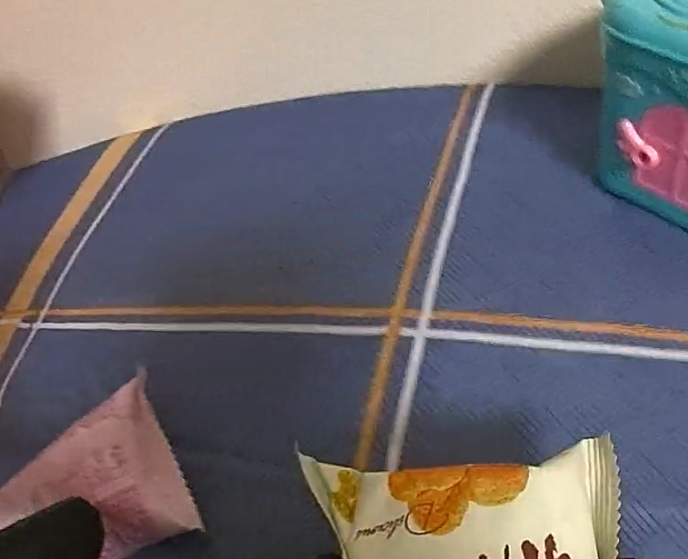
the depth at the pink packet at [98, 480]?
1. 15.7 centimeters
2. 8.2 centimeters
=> 1. 15.7 centimeters
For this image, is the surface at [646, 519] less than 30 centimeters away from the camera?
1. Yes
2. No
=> 1. Yes
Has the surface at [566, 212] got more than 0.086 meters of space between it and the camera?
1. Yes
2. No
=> 1. Yes
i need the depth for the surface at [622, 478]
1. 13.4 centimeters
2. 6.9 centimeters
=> 1. 13.4 centimeters
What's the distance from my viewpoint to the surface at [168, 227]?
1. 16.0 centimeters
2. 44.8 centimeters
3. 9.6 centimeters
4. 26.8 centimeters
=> 4. 26.8 centimeters
